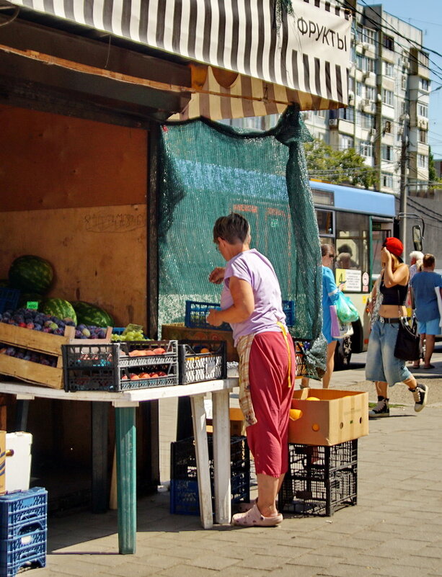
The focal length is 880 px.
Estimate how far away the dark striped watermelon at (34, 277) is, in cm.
634.0
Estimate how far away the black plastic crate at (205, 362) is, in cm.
522.3
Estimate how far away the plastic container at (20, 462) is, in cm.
463.7
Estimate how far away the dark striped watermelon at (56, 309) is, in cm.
591.0
